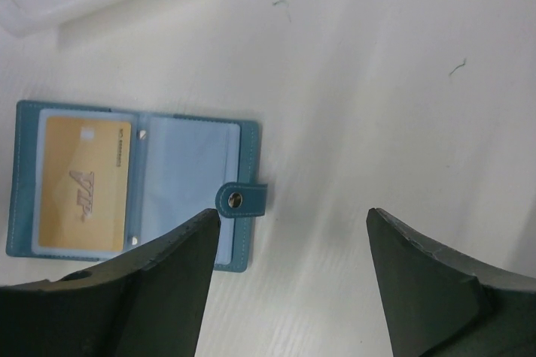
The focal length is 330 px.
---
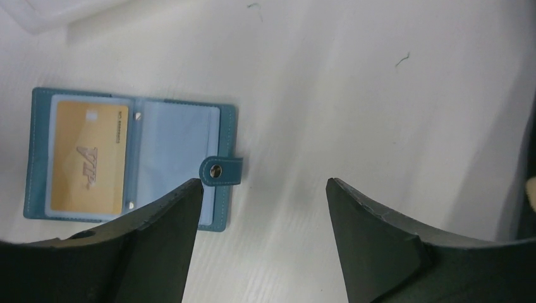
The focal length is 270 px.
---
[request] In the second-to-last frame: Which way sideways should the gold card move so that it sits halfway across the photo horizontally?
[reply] right
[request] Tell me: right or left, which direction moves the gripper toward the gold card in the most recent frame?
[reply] left
